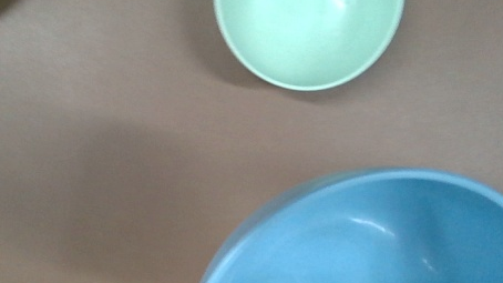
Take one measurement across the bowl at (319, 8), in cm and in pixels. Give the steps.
True size ≈ 13.5 cm
Edge pixels: (215, 8), (402, 8)
Apparent size = 402 - 215 = 187 px
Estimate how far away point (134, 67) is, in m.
0.365
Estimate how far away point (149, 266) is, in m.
0.401
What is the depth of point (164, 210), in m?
0.390
